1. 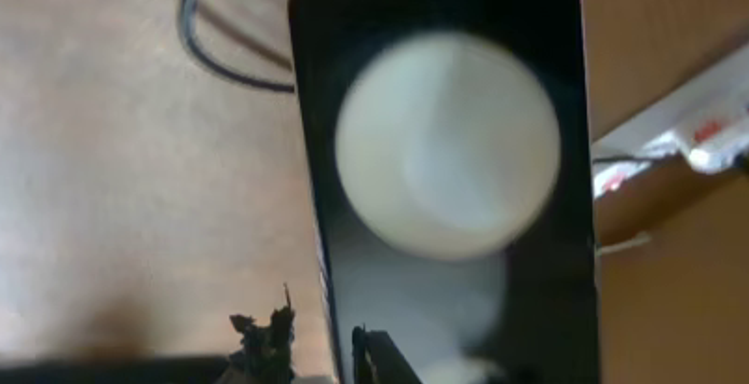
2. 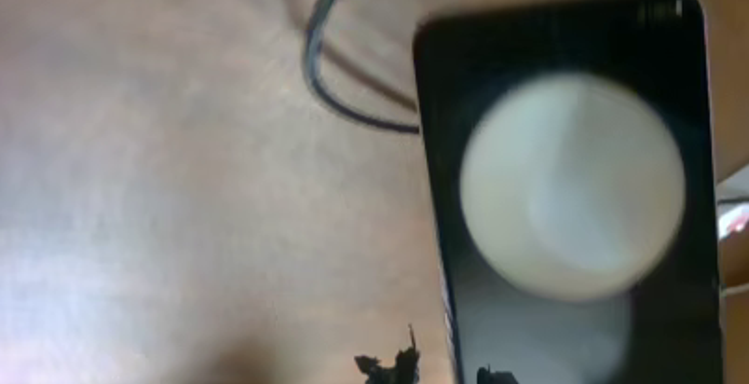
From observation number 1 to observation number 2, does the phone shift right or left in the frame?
right
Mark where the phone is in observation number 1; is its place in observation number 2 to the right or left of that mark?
right
